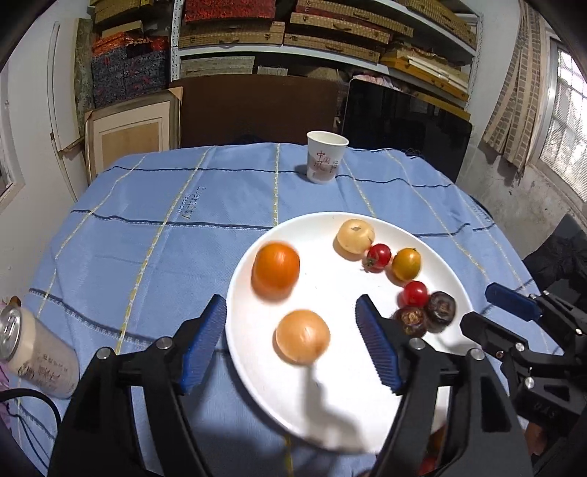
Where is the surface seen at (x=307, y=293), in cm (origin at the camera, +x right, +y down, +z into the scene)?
(1.7, 5.1, 21.9)

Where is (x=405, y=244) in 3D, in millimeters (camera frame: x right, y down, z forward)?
(145, 3, 259)

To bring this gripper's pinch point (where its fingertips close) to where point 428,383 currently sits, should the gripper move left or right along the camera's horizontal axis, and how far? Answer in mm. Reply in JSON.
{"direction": "right", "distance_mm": 44}

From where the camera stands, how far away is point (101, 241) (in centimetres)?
23.1

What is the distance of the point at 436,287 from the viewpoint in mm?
226

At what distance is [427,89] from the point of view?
0.977 meters

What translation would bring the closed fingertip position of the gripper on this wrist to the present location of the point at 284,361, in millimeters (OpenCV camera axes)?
(-4, 62, 34)

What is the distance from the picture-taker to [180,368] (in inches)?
2.48

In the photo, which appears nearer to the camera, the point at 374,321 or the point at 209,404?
the point at 374,321

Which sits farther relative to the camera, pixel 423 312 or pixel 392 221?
pixel 392 221

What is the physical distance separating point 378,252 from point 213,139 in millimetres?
1109

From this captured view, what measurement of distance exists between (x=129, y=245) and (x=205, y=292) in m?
0.133

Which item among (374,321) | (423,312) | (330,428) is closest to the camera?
(374,321)

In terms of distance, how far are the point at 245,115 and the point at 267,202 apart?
925 mm

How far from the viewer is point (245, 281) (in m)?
0.191

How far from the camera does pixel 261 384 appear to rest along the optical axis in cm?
13.1

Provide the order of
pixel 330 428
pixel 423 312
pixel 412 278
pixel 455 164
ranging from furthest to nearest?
pixel 455 164 → pixel 412 278 → pixel 423 312 → pixel 330 428

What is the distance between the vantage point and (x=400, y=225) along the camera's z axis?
33.3 cm

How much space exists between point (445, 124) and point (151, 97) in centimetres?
173.6

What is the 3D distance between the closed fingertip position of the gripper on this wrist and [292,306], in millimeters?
79

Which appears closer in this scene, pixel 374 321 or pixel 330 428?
pixel 374 321

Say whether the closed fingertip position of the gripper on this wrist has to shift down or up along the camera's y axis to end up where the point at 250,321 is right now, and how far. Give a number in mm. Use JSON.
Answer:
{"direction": "down", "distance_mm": 29}

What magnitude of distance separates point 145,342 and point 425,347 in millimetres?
216

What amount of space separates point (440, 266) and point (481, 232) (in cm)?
25.8

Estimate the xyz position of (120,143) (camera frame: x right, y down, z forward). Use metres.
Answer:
(-0.917, -0.535, 0.879)

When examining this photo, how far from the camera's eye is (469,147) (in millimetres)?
1180

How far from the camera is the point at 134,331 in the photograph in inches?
6.60
